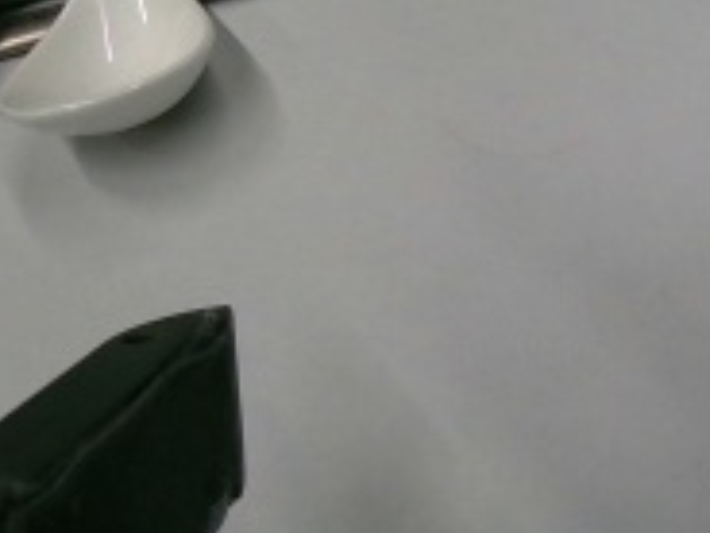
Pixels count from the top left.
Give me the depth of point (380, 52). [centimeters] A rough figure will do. I'd say 19 cm.
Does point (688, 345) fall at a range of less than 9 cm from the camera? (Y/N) N
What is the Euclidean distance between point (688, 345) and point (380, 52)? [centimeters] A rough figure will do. Best guess: 10 cm.
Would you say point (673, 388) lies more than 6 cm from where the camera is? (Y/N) Y
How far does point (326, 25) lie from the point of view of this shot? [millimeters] Roughly 199 mm.
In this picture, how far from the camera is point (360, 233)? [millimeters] Around 156 mm.
